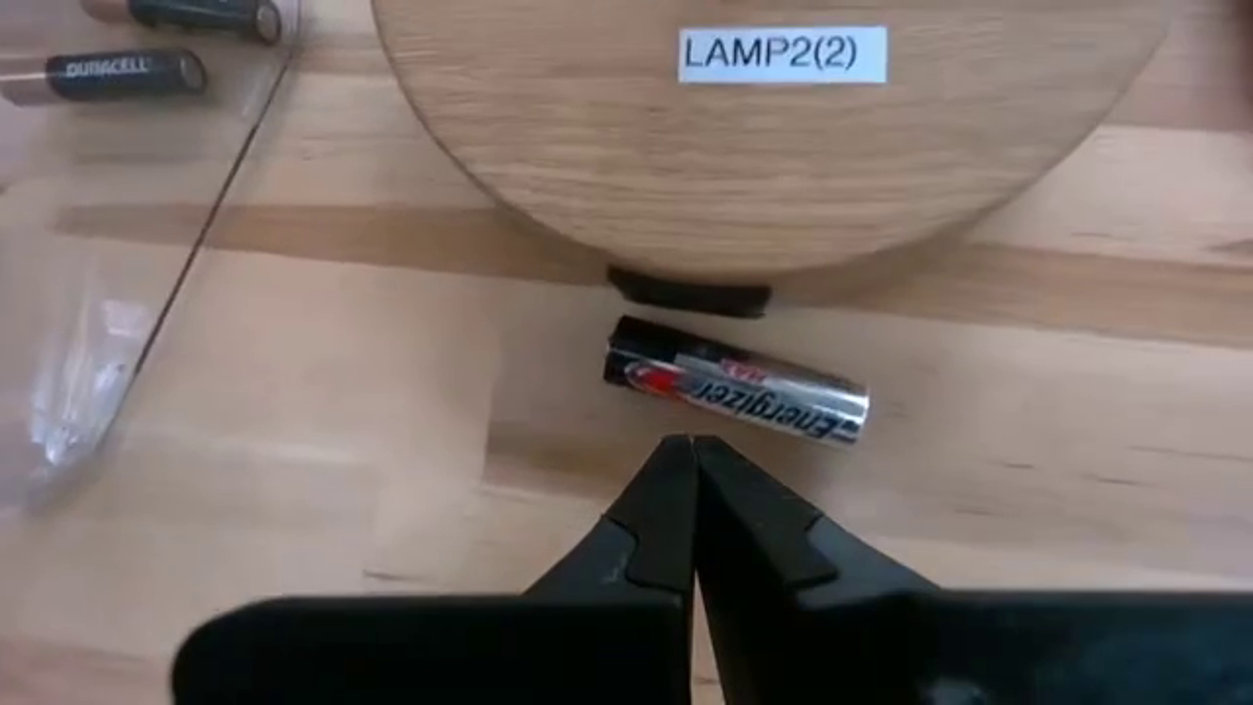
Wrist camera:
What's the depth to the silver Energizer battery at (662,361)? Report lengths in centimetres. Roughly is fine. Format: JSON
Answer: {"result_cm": 13}
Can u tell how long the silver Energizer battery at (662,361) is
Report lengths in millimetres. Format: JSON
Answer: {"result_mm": 51}
